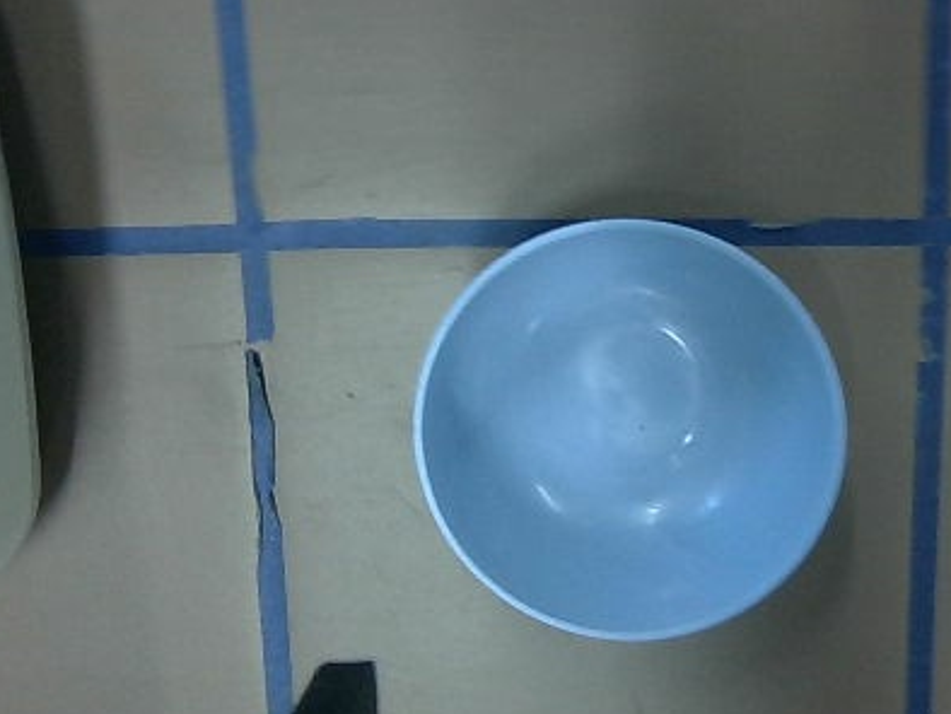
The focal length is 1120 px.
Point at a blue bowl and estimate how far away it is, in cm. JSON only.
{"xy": [628, 425], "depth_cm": 40.6}
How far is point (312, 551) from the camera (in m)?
0.421
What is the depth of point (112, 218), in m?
0.398
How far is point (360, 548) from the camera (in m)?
0.421
